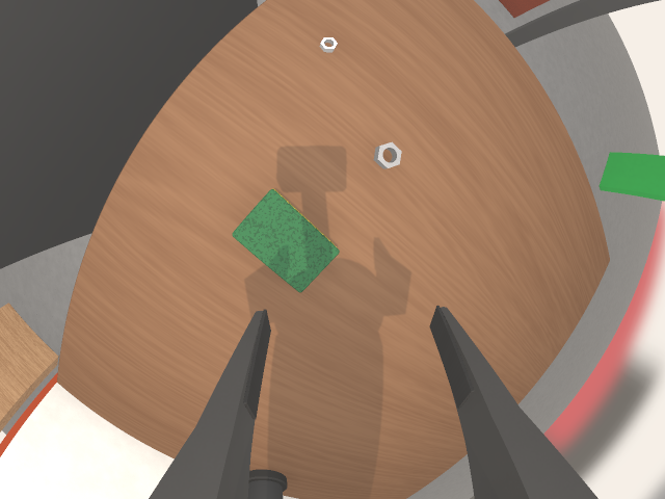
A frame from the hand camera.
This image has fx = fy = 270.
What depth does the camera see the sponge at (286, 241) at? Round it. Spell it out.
twenty-five centimetres

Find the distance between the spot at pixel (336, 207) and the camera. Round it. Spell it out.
twenty-nine centimetres

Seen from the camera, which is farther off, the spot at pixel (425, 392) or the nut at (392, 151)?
the spot at pixel (425, 392)

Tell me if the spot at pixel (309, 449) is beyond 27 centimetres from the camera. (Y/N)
Y

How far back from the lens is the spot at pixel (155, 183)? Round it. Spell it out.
twenty-four centimetres

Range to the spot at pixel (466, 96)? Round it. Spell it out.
twenty-eight centimetres

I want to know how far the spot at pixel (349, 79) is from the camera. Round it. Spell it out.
twenty-five centimetres

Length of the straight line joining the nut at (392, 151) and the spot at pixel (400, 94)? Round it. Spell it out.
seven centimetres

